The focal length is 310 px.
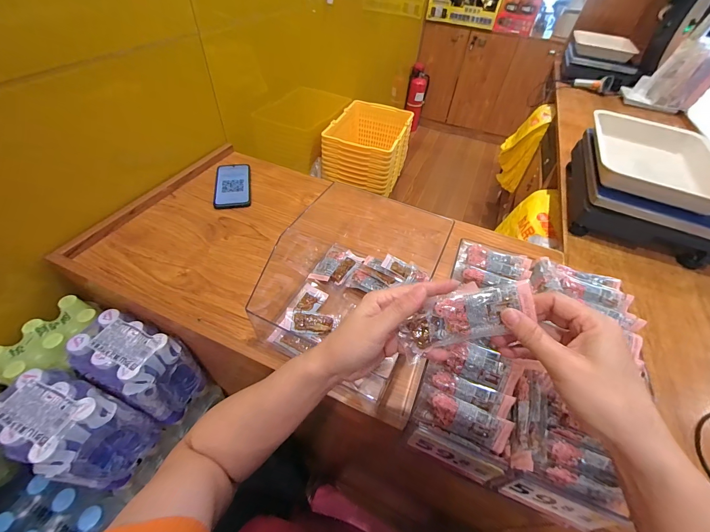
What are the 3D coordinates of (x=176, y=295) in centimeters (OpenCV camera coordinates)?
(-31.4, 5.2, 54.1)

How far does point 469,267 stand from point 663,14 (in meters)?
1.861

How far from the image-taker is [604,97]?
136.2cm

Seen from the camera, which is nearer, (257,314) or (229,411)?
(229,411)

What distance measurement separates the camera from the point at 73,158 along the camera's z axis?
2.227ft

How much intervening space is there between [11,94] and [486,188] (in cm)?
216.9

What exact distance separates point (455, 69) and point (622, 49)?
114.2 cm

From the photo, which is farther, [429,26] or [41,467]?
[429,26]

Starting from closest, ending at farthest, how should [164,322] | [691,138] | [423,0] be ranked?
[164,322], [691,138], [423,0]

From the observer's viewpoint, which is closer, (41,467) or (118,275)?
(41,467)

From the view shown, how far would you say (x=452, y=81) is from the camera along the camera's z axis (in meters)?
2.371

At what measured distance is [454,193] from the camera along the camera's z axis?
2.068 meters

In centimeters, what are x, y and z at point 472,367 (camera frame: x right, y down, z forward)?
(12.4, 10.8, 32.5)

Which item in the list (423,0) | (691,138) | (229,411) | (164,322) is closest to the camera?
(229,411)

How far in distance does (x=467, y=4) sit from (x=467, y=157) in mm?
978

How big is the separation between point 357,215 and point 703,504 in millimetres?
620

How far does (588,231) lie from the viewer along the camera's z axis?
2.321ft

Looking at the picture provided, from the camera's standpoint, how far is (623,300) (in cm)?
37.5

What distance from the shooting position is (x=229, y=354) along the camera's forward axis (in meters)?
0.624

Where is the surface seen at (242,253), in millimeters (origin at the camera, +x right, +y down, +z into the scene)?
(-223, -25, 612)

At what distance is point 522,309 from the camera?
0.263 meters

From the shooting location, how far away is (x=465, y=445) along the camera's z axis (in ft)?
1.047

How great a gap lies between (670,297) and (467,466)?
596mm
